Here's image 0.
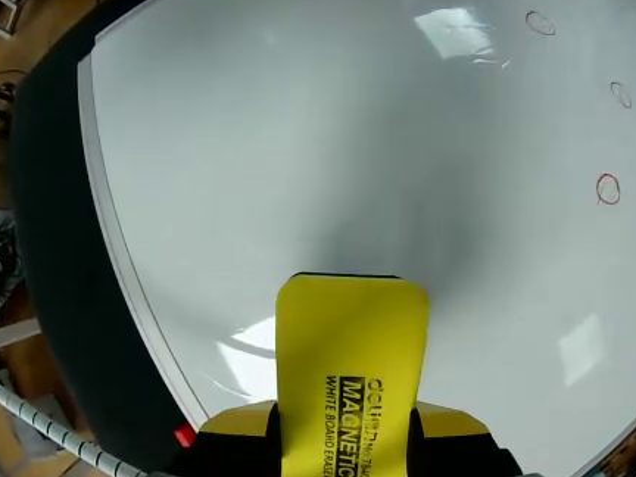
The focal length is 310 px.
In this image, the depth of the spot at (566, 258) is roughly 165 millimeters.
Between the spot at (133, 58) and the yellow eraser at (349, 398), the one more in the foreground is the yellow eraser at (349, 398).
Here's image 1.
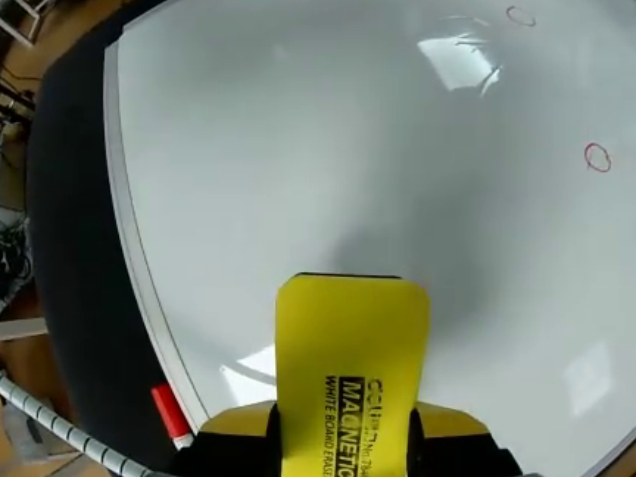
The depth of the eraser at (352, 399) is 83 millimeters.
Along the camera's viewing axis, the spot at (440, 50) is 191 millimeters out.
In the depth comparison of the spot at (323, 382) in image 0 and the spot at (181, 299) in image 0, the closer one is the spot at (323, 382) in image 0.
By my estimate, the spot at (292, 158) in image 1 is 185 millimeters from the camera.
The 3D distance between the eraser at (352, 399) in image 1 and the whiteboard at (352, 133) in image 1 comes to 153 millimeters.
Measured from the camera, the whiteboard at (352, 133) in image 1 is 184 millimeters away.
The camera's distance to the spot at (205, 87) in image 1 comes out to 199 millimeters.
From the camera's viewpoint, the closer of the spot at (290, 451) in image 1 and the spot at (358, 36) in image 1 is the spot at (290, 451) in image 1.
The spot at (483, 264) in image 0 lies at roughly 168 millimeters from the camera.
